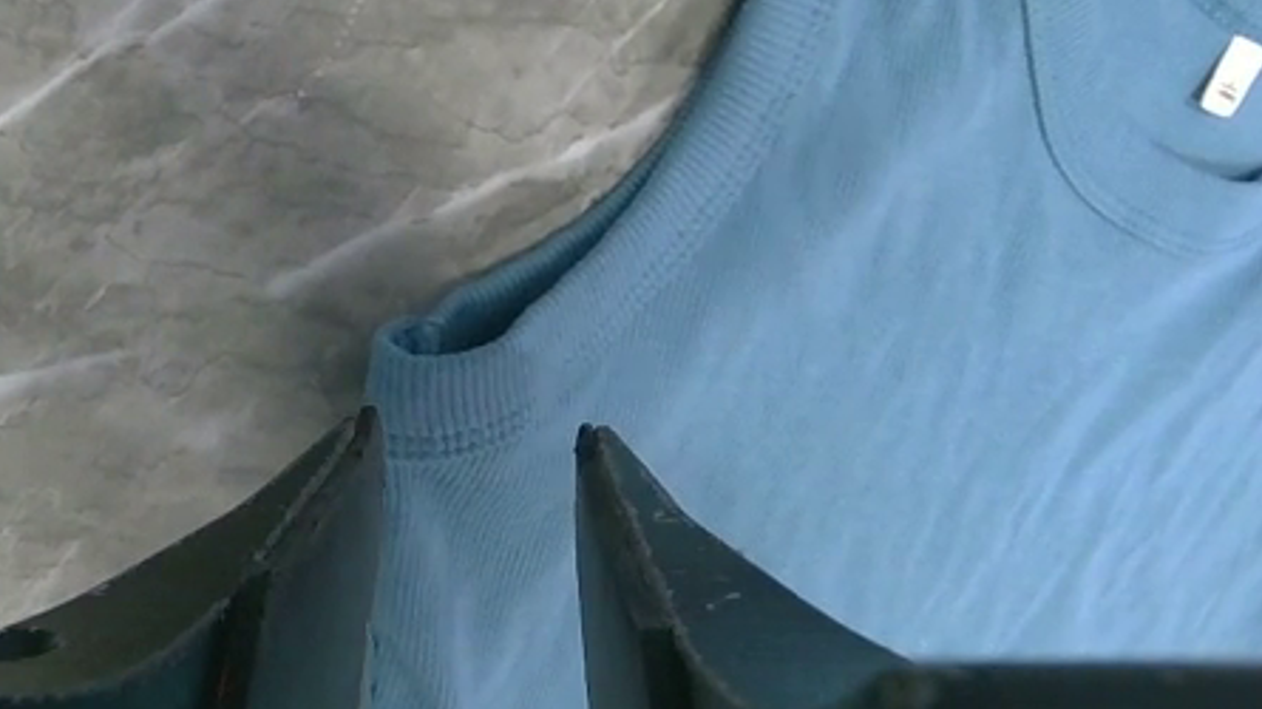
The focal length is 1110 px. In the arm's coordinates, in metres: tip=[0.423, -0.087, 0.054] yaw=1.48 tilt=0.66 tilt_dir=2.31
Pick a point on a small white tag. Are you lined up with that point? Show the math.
Small white tag: at (1235, 77)
Going straight down, the gripper lands at: (390, 353)
Offset right in the picture ≈ 0.200 m
Offset up in the picture ≈ 0.027 m
Picture right, in the arm's axes = (cos(yaw), sin(yaw)) = (cos(1.48), sin(1.48)) = (0.091, 0.996)
Picture up, in the arm's axes = (-sin(yaw), cos(yaw)) = (-0.996, 0.091)
Move = offset right × picture right + offset up × picture up = 0.200 × (0.091, 0.996) + 0.027 × (-0.996, 0.091) = (-0.009, 0.202) m
Target = tip + move = (0.423, -0.087) + (-0.009, 0.202) = (0.414, 0.115) m
Distance to move = √((-0.009)² + 0.202²) = 0.202 m
Lined up (within 0.02 m)? 0.202 ≥ 0.02, so no
